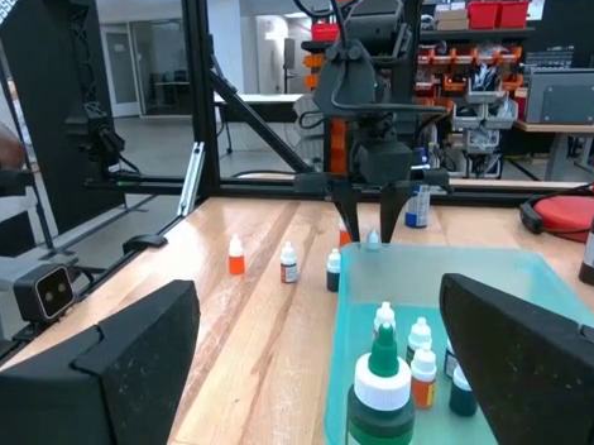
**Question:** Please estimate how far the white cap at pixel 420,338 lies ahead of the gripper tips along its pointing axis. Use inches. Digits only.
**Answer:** 6.6

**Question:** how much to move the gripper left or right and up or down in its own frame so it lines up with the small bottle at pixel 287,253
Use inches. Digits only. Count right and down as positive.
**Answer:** -0.1, 5.9

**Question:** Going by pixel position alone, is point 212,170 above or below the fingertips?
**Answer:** above

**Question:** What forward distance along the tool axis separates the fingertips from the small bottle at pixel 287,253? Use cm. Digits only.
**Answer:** 34.0

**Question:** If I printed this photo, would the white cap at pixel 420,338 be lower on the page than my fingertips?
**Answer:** yes

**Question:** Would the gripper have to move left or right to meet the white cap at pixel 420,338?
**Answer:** right

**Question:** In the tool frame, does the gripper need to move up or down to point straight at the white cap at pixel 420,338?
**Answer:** down

